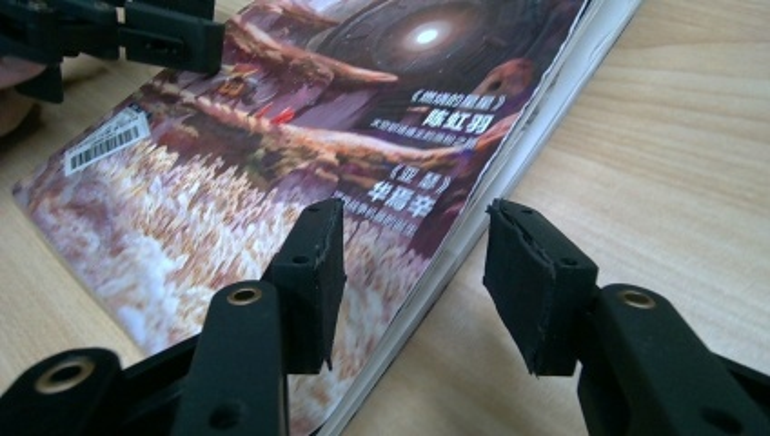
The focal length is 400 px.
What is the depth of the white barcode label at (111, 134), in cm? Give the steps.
Actual size: about 4.3 cm
Endpoints: (64, 159), (145, 118)
Size in pixels = sqrt((145 - 64)^2 + (159 - 118)^2) = 91 px
Distance = focal length * actual size / size in pixels = 400 * 4.3 / 91 = 18.9 cm
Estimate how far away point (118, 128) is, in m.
0.189
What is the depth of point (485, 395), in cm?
10.7
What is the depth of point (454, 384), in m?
0.110
